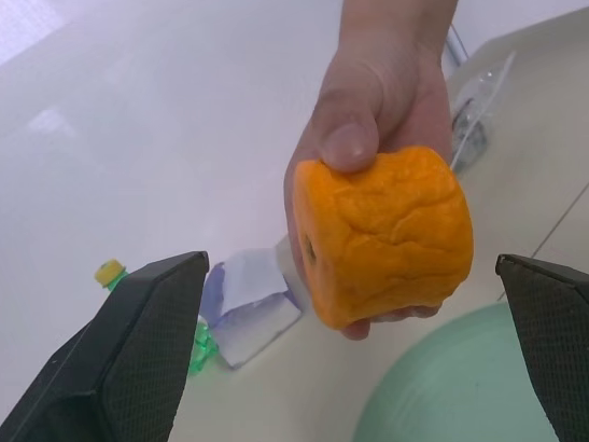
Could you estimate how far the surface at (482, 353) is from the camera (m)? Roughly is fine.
roughly 0.26 metres
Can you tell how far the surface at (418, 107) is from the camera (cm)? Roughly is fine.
roughly 19 centimetres
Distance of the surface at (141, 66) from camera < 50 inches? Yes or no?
yes
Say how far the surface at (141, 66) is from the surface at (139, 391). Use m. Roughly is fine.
roughly 0.70 metres
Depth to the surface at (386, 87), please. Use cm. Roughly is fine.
roughly 17 centimetres
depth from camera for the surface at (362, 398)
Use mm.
roughly 296 millimetres
